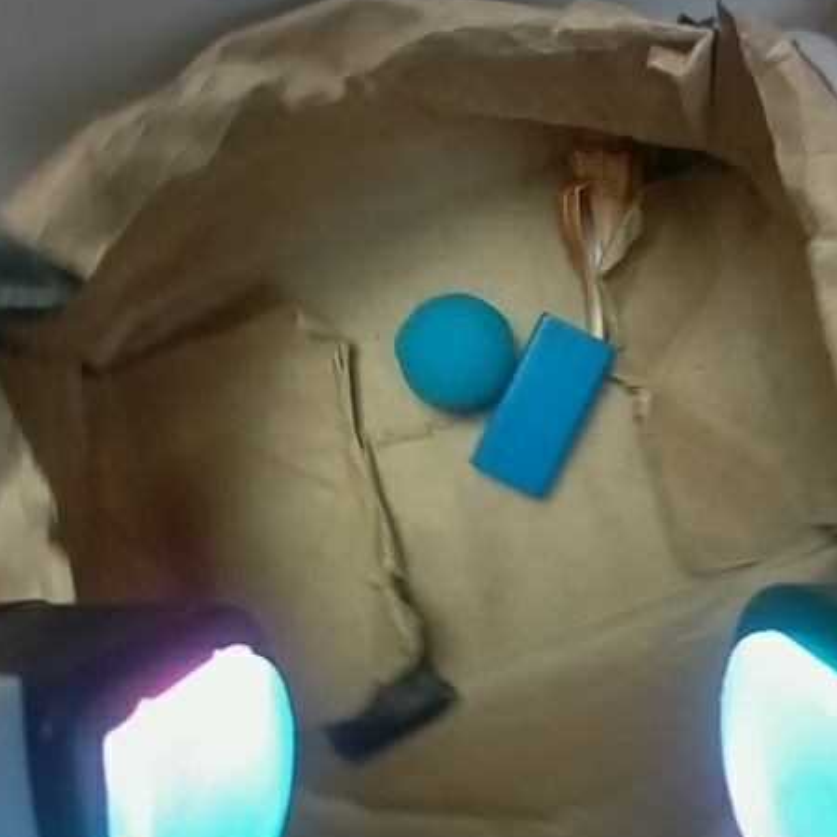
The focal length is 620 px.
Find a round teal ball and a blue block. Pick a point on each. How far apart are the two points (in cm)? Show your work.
Round teal ball: pixel (454, 350), depth ≈ 21.3 cm
Blue block: pixel (545, 408), depth ≈ 21.9 cm
Offset across the image ≈ 3.8 cm
Depth offset = 21.9 - 21.3 = 0.6 cm
Straight-line distance = √(offset across the image² + depth offset²) = √(3.8² + 0.6²) = 3.8 cm
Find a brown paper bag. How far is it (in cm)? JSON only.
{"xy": [813, 253], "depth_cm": 13.8}
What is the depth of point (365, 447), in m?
0.233
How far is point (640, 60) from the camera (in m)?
0.144
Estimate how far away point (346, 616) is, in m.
0.224
